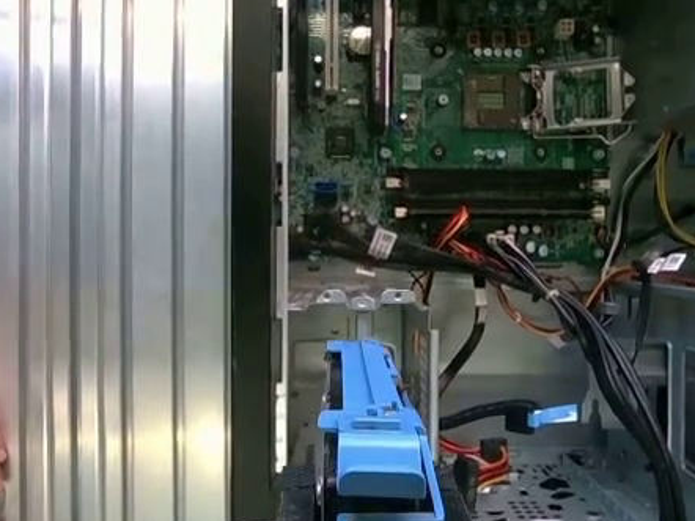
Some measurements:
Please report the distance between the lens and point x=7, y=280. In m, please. ~0.467 meters
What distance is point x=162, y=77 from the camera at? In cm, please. ~46.6 centimeters
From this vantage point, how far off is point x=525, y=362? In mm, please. ~479 millimeters
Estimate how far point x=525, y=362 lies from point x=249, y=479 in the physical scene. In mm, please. ~257 millimeters
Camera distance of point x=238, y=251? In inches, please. ~11.7 inches
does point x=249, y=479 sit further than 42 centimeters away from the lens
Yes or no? no
